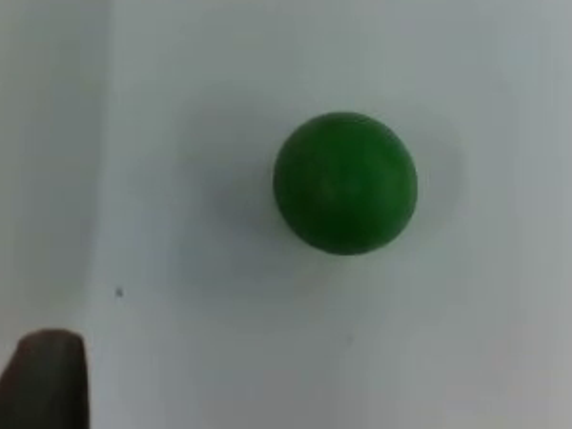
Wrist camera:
Input: How broad is the green ball? Roughly is fine. Use a full sentence.
Output: From the image, the width of the green ball is estimated at 0.04 m.
Input: How far away does the green ball sit from the point where this was shot? Roughly is fine. Use a full sentence.
Output: The green ball lies at roughly 0.34 m from the camera.
